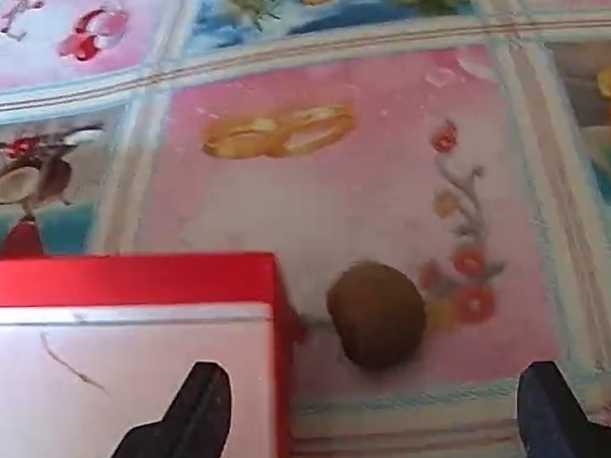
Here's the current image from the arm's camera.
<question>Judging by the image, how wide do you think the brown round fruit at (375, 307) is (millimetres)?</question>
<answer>23</answer>
